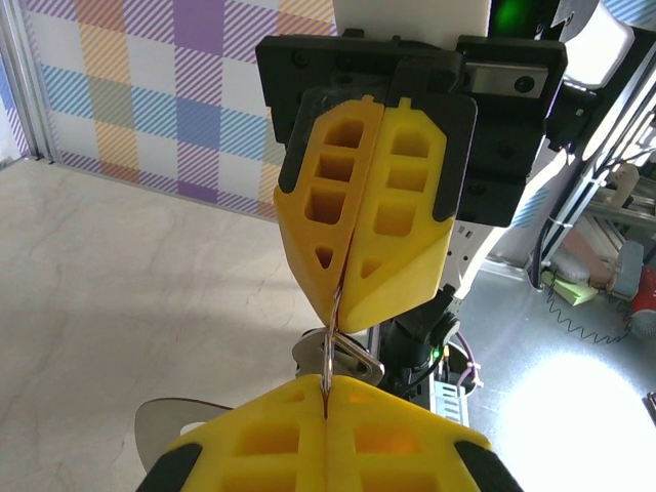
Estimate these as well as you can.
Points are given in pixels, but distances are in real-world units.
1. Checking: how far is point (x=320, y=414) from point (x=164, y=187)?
About 87.7 centimeters, straight-line.
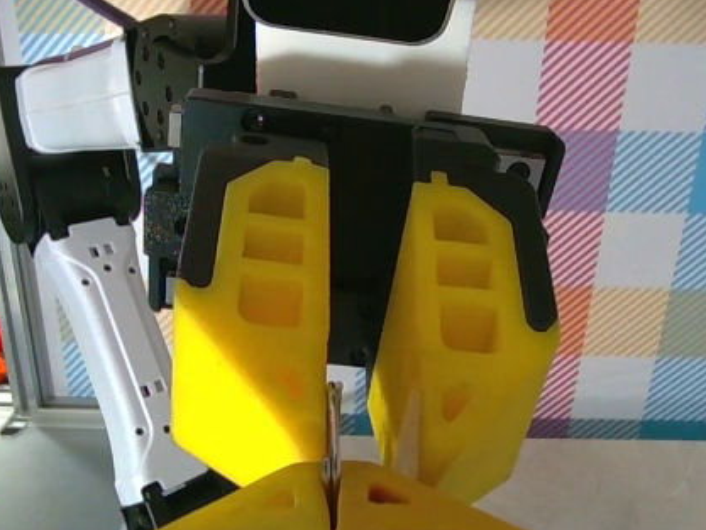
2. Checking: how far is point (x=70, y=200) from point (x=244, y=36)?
About 25.7 centimeters, straight-line.
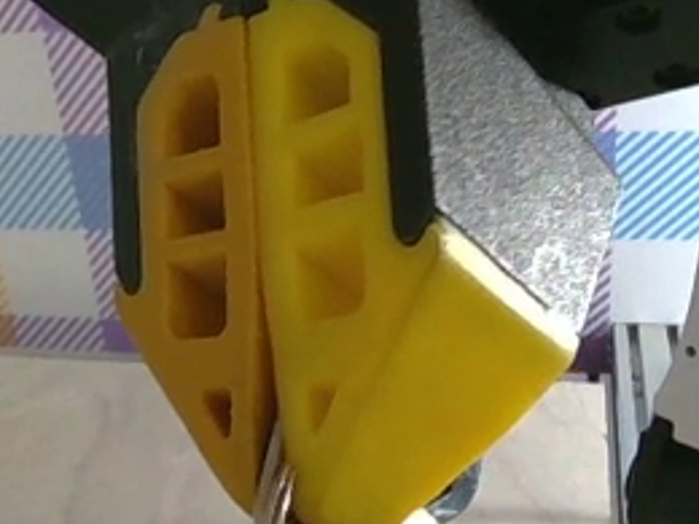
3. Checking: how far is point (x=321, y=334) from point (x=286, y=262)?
About 1.0 centimeters, straight-line.
